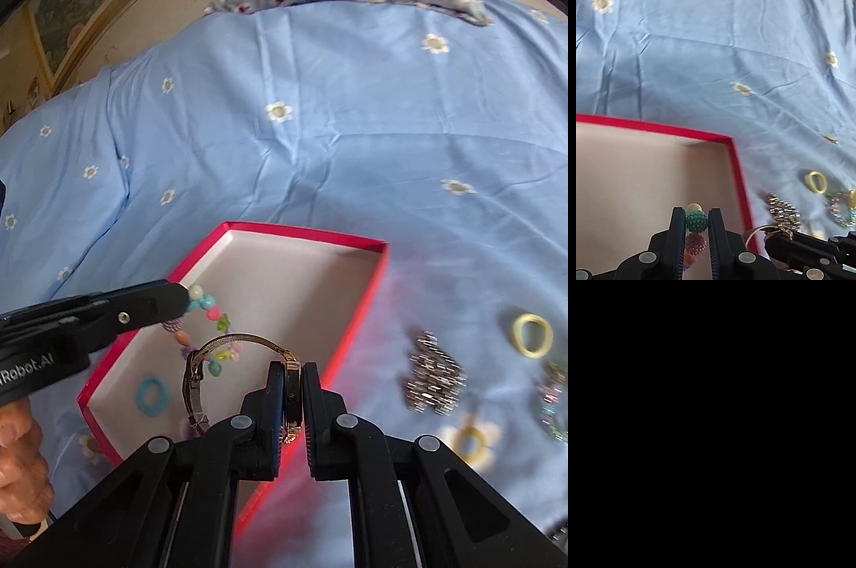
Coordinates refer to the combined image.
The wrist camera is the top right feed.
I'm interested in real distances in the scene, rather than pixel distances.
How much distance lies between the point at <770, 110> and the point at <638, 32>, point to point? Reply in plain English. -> The point at <770, 110> and the point at <638, 32> sit about 11.6 inches from each other.
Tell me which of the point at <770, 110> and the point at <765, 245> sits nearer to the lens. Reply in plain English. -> Between the point at <770, 110> and the point at <765, 245>, the lens is nearest to the point at <765, 245>.
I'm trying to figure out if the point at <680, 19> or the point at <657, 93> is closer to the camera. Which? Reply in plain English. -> Of the point at <680, 19> and the point at <657, 93>, the shallower in depth is the point at <657, 93>.
